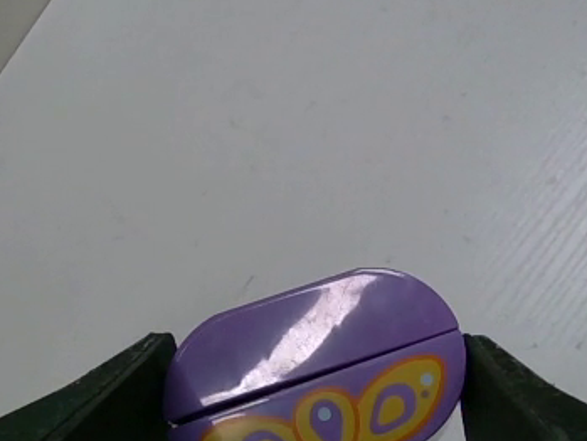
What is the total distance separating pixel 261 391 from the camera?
13.0 cm

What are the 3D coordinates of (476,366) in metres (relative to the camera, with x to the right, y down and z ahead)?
(0.035, 0.028, 0.123)

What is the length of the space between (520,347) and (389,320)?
0.19m

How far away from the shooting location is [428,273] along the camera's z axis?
1.078ft

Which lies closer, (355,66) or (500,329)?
(500,329)

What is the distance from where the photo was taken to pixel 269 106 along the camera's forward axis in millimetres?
398

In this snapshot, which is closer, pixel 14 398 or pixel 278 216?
pixel 278 216

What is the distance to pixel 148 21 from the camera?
457 millimetres

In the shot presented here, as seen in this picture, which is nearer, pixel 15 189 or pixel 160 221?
pixel 160 221

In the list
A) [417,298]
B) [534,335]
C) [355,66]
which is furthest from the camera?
[355,66]

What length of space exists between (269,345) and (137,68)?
35.4 centimetres

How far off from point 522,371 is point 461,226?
22.2 centimetres

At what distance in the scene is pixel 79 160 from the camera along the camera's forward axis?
44.8cm

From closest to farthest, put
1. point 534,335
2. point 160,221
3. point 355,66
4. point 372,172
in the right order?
point 534,335 < point 372,172 < point 355,66 < point 160,221

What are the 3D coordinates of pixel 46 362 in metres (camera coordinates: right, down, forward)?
(-0.153, 0.089, 0.414)

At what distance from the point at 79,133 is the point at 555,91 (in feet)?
0.99

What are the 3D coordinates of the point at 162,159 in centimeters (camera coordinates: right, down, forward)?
(-8.1, -3.7, 42.0)

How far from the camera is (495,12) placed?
35.4 cm

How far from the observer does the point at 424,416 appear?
0.420 feet

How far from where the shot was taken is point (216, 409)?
0.430ft

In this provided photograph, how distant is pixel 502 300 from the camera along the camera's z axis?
1.015 ft

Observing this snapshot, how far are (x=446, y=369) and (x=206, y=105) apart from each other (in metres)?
0.32

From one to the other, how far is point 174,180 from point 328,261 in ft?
0.39
